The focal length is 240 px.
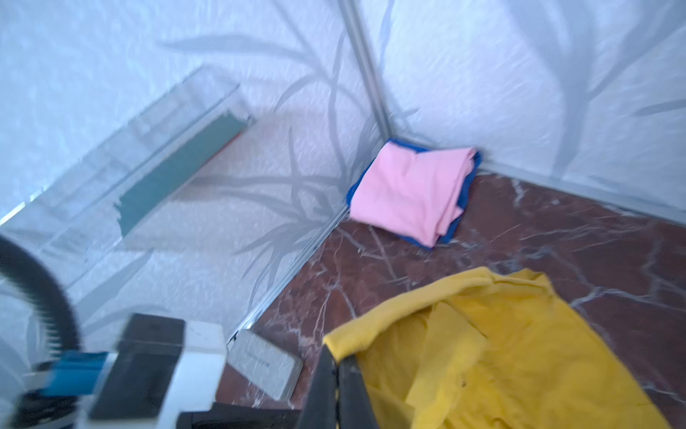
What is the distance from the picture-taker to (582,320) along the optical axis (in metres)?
0.327

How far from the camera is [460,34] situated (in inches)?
16.01

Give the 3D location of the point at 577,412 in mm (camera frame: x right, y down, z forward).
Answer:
(288, 217, 285)

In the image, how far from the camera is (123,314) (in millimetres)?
465

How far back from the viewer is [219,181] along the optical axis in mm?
485

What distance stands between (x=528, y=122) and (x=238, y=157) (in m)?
0.546

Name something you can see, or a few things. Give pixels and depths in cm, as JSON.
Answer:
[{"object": "blue t-shirt", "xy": [452, 228], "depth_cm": 46.8}]

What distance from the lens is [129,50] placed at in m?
0.342

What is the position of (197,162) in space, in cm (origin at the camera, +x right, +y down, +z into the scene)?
(-19.9, -7.4, 35.3)

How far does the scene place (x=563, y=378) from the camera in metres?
0.304

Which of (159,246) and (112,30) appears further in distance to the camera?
(159,246)

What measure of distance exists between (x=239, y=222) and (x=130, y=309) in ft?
0.820

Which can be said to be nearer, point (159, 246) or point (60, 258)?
point (60, 258)

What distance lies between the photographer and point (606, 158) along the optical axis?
387 millimetres

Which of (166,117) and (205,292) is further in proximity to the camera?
(205,292)

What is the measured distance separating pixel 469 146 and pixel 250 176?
501 millimetres

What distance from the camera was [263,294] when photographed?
66.1 centimetres

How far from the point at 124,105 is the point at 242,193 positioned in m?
0.225
